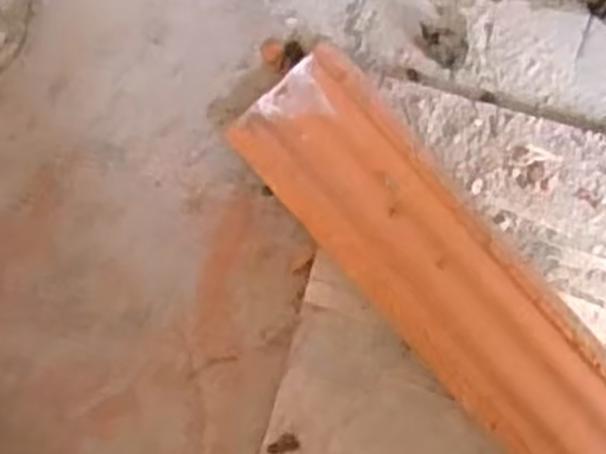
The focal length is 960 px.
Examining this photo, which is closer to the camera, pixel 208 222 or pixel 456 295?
pixel 456 295

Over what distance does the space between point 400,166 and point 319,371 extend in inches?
3.78

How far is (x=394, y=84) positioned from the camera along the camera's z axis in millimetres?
413

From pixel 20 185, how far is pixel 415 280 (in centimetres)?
19.1

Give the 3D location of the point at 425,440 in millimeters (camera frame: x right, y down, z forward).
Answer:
(53, 93, 412)

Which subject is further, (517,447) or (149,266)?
(149,266)

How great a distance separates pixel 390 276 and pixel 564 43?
12.7 cm

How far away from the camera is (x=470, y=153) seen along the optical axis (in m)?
0.407

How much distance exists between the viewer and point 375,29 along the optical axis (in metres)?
0.426

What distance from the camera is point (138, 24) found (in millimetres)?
440

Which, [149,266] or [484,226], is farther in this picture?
[149,266]

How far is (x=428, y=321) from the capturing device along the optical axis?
0.398 m

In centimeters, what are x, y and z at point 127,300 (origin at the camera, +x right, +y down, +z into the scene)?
(-8.1, 3.4, 44.5)

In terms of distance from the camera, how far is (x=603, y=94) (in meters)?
0.413

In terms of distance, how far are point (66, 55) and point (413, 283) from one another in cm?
19.1

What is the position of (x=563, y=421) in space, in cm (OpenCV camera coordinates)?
(10.6, 7.9, 38.6)

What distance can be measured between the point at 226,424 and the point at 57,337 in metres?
0.089

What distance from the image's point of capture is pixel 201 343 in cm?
43.8

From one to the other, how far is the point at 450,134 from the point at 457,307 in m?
0.074

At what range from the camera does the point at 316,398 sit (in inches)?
16.39

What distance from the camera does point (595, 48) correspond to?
41.3cm
